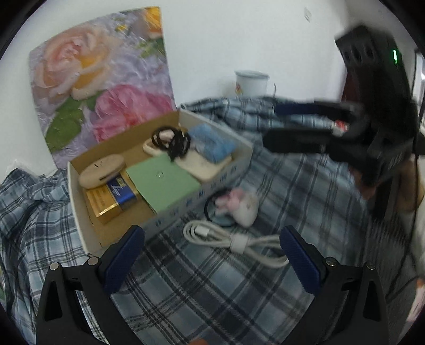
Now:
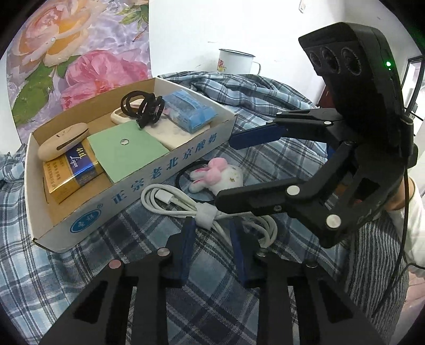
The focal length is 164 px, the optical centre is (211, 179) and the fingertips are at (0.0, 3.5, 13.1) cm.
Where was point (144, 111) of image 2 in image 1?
[174, 145]
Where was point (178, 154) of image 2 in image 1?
[206, 186]
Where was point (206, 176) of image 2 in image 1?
[228, 204]
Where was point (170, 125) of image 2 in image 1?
[196, 156]
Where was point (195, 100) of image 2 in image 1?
[217, 135]
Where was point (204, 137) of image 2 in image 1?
[227, 169]
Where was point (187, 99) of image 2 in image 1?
[210, 135]
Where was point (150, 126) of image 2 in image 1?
[180, 158]
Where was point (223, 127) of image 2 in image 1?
[242, 159]
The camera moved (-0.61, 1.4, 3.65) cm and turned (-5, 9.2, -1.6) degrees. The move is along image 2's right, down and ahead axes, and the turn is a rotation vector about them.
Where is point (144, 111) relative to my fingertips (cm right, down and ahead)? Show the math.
In image 1: (174, 145)
Lens distortion: too large to triangulate
Depth ≈ 17.4 cm
Right of the camera ≈ -8.1 cm
Down from the camera ≈ -8.3 cm
Offset = (right, down, depth) - fingertips = (-8.1, -8.3, 17.4) - (0.0, 3.5, 13.1) = (-8.1, -11.8, 4.3) cm
Would the fingertips close on that exact spot? no
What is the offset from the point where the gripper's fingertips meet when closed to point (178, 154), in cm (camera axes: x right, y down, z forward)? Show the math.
In image 1: (206, 186)
Lens distortion: too large to triangulate
Depth ≈ 14.0 cm
Right of the camera ≈ -3.0 cm
Down from the camera ≈ -2.2 cm
Offset = (right, down, depth) - fingertips = (-3.0, -2.2, 14.0) - (0.0, 3.5, 13.1) = (-3.0, -5.7, 0.9) cm
Would the fingertips close on that exact spot? no
